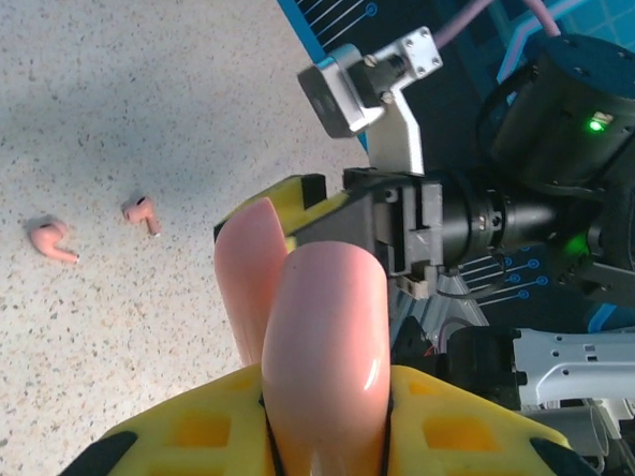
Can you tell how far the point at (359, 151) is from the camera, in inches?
24.7 inches

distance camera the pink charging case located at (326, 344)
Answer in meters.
0.062 meters

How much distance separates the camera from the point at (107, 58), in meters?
0.349 meters

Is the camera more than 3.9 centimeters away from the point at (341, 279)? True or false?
True

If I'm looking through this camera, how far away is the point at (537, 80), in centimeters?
19.0 centimeters

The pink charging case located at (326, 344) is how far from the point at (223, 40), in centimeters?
48.5 centimeters

